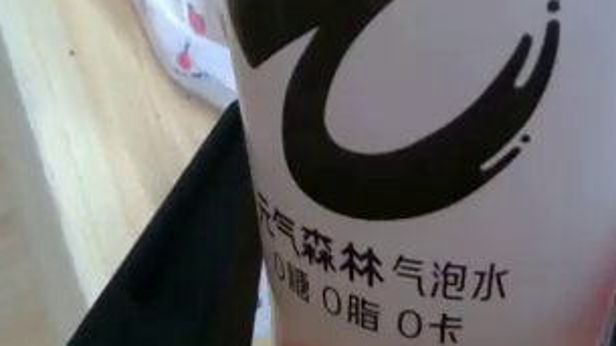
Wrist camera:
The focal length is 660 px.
Tell me the distance between the camera and the point at (17, 342). Round it.
13 inches
What distance is there between the point at (122, 45) and the point at (215, 61)? Round it.
3 inches
Of the point at (215, 61) and the point at (142, 328), which lies nearer to the camera?
The point at (142, 328)
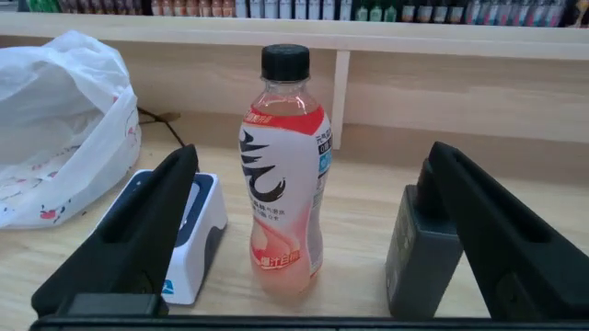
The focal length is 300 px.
Tell me the distance between the camera and the bottle at pixel (282, 175). Round it.
8 inches
What distance is there between the dark box at pixel (419, 253) and the scanner at pixel (188, 233)? Round it.
7 inches
Of the dark box at pixel (419, 253) and the scanner at pixel (188, 233), which lies nearer to the camera?
The dark box
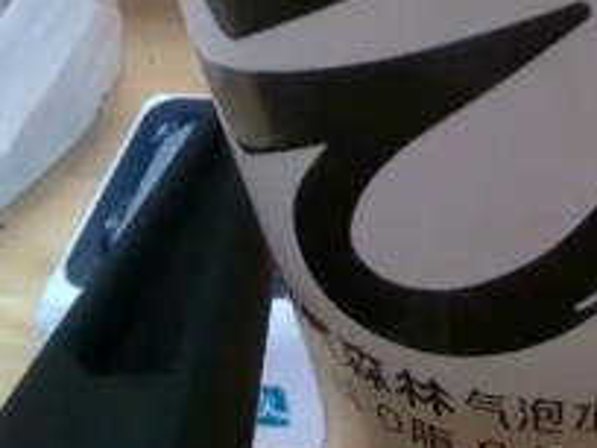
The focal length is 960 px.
Tell me the distance between the camera and the scanner at pixel (165, 285). Round it.
4 inches
What distance is there between the point at (118, 115) and the scanner at pixel (165, 285)? Round it.
17 inches
Of the point at (24, 320) and the point at (118, 115), which lies nearer to the camera?
The point at (24, 320)
